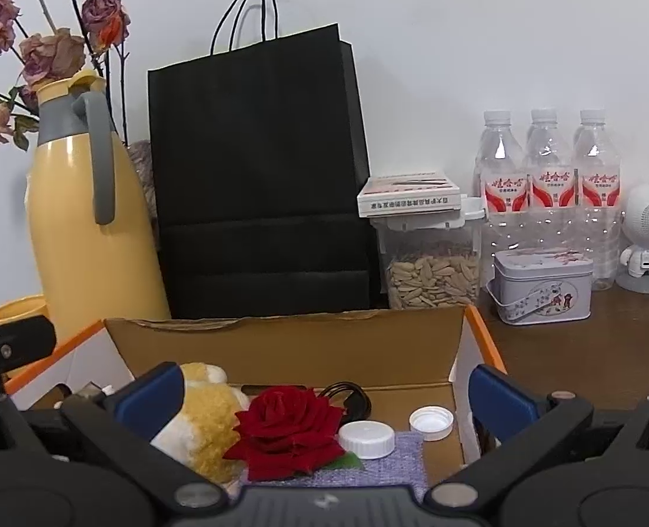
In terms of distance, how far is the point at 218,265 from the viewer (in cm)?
51.2

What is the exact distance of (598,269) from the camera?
46.6cm

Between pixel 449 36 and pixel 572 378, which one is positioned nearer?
pixel 572 378

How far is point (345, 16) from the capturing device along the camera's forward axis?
50.8cm

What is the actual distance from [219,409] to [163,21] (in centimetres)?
58.3

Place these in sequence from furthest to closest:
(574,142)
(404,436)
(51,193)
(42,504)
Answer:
(574,142) > (51,193) > (404,436) > (42,504)

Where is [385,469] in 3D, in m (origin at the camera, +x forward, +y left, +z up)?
(0.193, -0.029, -0.099)

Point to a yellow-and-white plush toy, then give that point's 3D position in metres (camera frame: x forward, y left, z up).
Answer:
[204, 422], at (0.218, 0.064, -0.085)

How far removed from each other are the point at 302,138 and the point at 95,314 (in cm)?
28.2

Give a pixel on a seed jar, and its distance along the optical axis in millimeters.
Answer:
(433, 263), 438 millimeters

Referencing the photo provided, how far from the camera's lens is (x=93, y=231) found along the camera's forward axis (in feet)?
1.246

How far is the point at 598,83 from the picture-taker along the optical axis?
459 mm

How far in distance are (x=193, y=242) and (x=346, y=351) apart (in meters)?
0.262

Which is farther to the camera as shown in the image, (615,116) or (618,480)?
(615,116)

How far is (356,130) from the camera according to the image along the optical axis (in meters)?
0.458

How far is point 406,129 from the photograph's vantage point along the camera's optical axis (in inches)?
21.03

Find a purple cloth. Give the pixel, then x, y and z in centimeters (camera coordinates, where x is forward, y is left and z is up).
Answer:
[386, 469], at (19.4, -3.0, -9.9)

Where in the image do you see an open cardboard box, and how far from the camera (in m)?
[292, 345], 0.348 m

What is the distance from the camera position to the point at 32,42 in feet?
1.216

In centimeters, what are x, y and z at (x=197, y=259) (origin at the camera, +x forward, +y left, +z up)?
(51.5, 15.3, 0.5)

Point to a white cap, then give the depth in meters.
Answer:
(367,439), 0.204 meters

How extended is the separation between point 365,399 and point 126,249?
0.888ft

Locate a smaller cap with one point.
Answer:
(432, 423)
